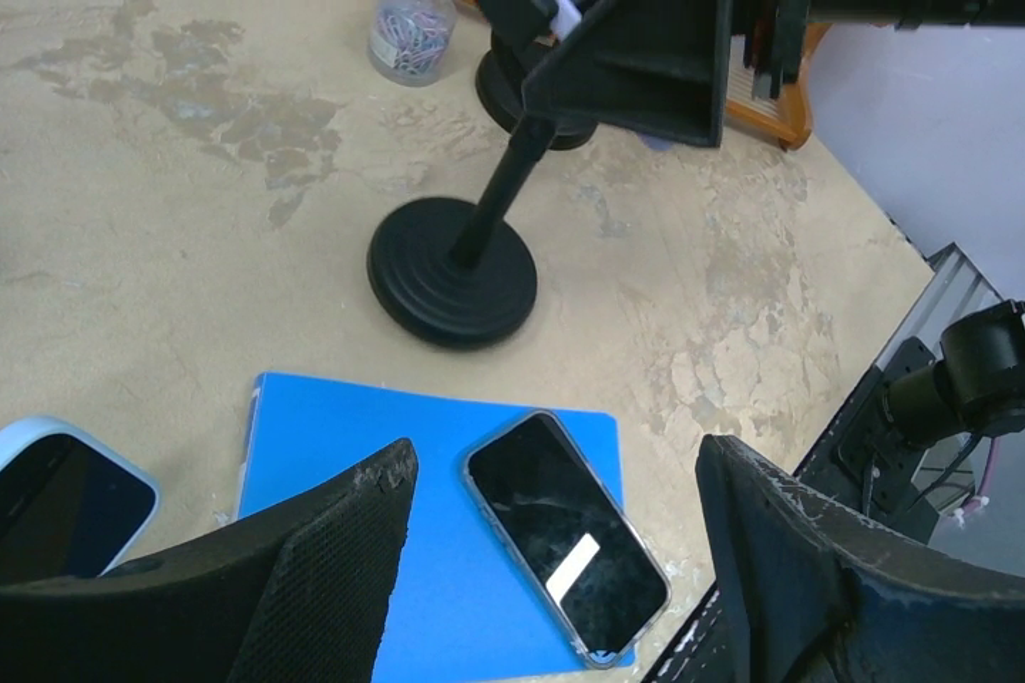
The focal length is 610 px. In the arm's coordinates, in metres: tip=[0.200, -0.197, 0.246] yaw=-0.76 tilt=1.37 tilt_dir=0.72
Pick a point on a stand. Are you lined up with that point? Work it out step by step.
Stand: pixel (451, 271)
Spot straight below the gripper: (409, 585)
Gap right in the picture ≈ -0.006 m, ignoring height (the point only appears right of the landing spot because of the viewpoint)
Gap up in the picture ≈ 0.193 m
Picture right, in the arm's axes = (cos(yaw), sin(yaw)) = (cos(-0.76), sin(-0.76)) = (0.725, -0.689)
Picture up, in the arm's axes = (-sin(yaw), cos(yaw)) = (0.689, 0.725)
Move = gap right × picture right + gap up × picture up = -0.006 × (0.725, -0.689) + 0.193 × (0.689, 0.725) = (0.129, 0.144) m
Target = tip + move = (0.200, -0.197) + (0.129, 0.144) = (0.329, -0.053) m
Length of the move = √(0.129² + 0.144²) = 0.193 m
Lined up (within 0.02 m)? 0.193 ≥ 0.02, so no
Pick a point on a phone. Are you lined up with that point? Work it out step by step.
Phone: pixel (548, 505)
Spot straight below the gripper: (409, 585)
Gap right in the picture ≈ 0.074 m
Gap up in the picture ≈ 0.050 m
Picture right, in the arm's axes = (cos(yaw), sin(yaw)) = (cos(-0.76), sin(-0.76)) = (0.725, -0.689)
Picture up, in the arm's axes = (-sin(yaw), cos(yaw)) = (0.689, 0.725)
Move = gap right × picture right + gap up × picture up = 0.074 × (0.725, -0.689) + 0.050 × (0.689, 0.725) = (0.088, -0.015) m
Target = tip + move = (0.200, -0.197) + (0.088, -0.015) = (0.288, -0.212) m
Length of the move = √(0.088² + (-0.015)²) = 0.089 m
Lined up (within 0.02 m)? 0.089 ≥ 0.02, so no
